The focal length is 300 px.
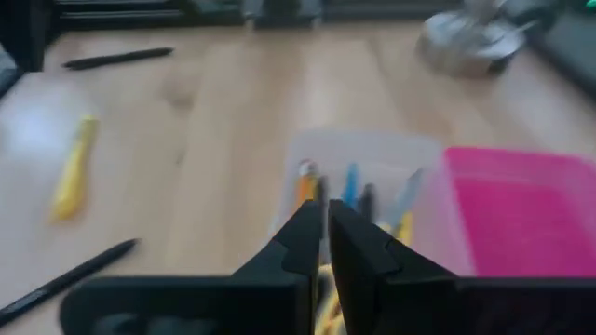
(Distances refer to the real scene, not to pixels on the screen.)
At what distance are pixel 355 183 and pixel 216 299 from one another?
249 mm

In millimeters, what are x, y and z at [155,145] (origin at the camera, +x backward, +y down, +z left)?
(-317, -21, 150)

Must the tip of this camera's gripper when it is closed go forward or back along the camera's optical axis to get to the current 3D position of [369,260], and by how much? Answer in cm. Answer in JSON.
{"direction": "back", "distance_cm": 4.2}

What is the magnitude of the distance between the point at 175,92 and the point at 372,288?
1.220 ft

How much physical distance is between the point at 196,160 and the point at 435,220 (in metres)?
0.228

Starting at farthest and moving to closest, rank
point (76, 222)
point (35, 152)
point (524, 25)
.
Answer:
point (524, 25), point (35, 152), point (76, 222)

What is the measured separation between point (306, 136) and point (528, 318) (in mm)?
295

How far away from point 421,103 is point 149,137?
0.315m

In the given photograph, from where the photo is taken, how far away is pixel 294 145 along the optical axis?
31.7cm

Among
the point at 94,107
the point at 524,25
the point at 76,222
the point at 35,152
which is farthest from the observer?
the point at 524,25

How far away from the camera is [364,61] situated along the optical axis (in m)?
0.426

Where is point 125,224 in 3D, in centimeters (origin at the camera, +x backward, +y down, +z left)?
(-25.6, 5.1, 14.7)

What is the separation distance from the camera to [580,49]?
1.431ft

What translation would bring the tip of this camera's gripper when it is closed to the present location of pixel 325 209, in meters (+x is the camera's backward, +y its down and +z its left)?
(-0.149, 0.020, -0.012)

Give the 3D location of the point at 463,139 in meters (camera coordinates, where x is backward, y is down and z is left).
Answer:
(-0.326, -0.028, -0.179)

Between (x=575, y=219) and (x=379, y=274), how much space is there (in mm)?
300

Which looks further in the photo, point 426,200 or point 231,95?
point 231,95

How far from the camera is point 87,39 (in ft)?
1.519

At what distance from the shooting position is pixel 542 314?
35 mm

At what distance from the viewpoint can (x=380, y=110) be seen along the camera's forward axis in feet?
1.172

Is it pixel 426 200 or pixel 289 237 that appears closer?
pixel 289 237

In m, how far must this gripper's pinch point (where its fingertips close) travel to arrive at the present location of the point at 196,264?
0.164

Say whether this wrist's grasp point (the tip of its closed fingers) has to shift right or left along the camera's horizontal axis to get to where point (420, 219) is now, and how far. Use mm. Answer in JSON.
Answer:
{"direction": "right", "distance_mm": 94}

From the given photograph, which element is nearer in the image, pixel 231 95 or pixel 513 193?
pixel 513 193

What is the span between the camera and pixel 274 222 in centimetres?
25.8

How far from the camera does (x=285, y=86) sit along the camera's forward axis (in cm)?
38.6

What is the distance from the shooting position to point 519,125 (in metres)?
0.341
